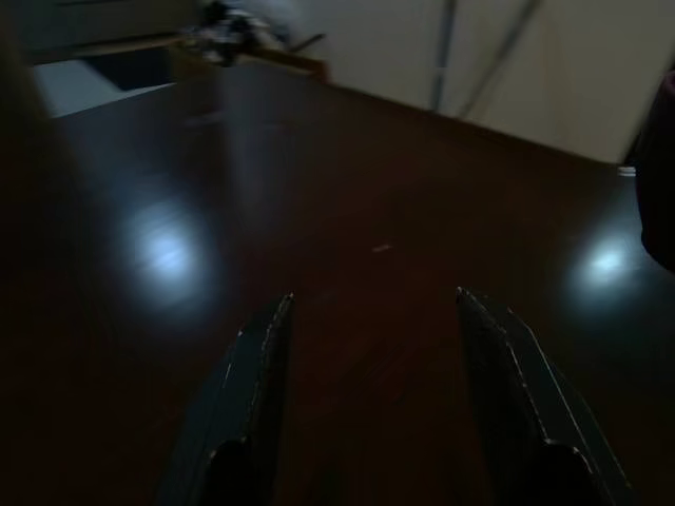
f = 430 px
Operator: For this image, determine the depth of point 559,431. Tell me briefly.
Robot: Looks like 6.7 cm.
Operator: Which one is deeper in the image, point 586,440 or point 476,383? Tell me briefly.
Robot: Point 476,383 is the more distant one.
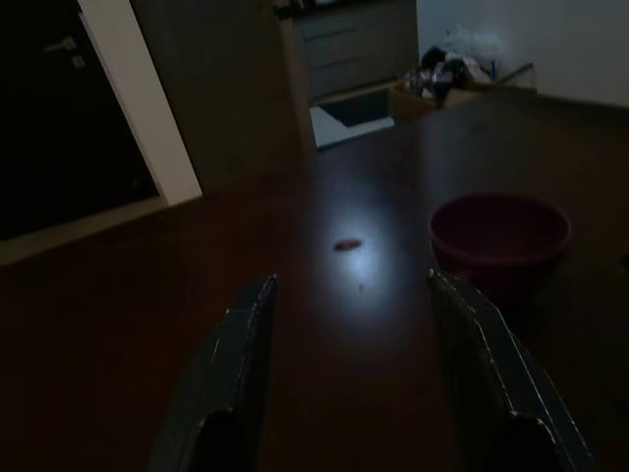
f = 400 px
Operator: For this image, determine the depth of point 221,365. Tell me briefly.
Robot: Looks like 7.4 cm.
Operator: Which one is deeper in the image, point 382,227 or point 221,359? Tell me briefly.
Robot: Point 382,227 is the more distant one.
